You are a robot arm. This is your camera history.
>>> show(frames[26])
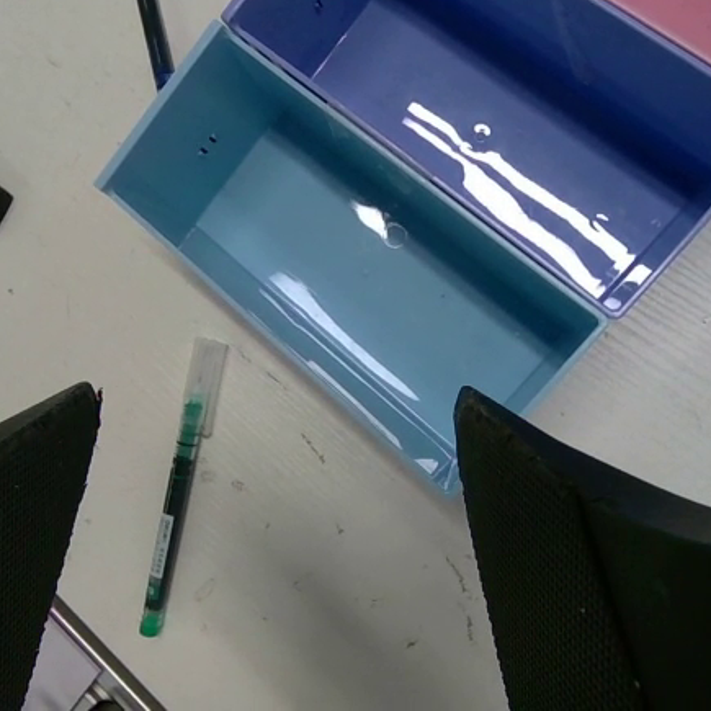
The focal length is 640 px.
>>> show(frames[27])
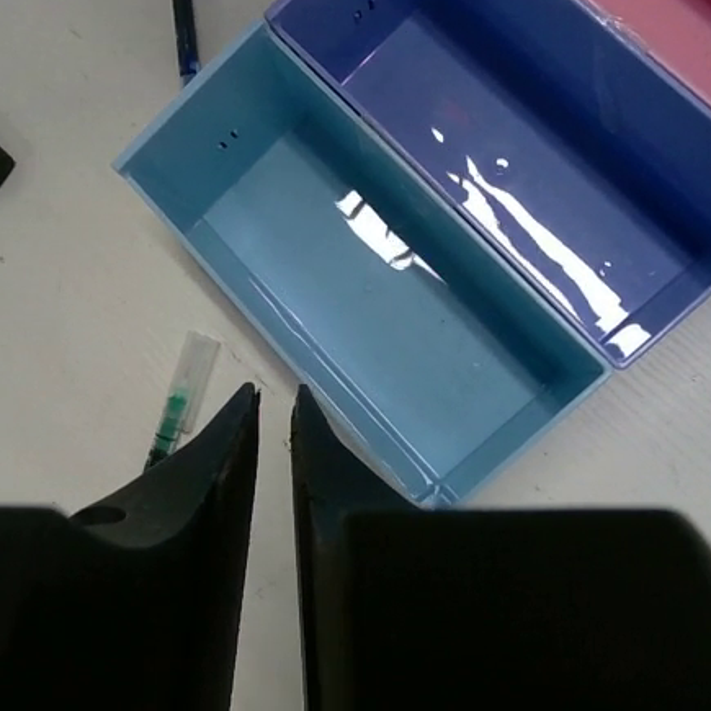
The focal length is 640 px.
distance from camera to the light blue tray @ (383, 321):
10.8 inches
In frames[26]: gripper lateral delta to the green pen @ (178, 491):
2.0 inches left
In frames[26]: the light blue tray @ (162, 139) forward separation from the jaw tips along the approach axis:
4.9 inches
